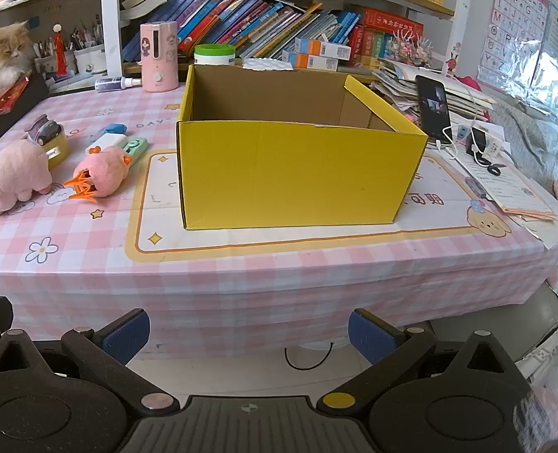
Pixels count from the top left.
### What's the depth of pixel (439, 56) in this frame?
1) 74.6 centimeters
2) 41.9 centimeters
1

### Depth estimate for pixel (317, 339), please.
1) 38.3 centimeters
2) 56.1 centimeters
1

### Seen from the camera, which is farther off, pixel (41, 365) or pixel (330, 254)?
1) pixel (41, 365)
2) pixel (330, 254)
2

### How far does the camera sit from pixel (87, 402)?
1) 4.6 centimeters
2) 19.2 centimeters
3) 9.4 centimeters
1

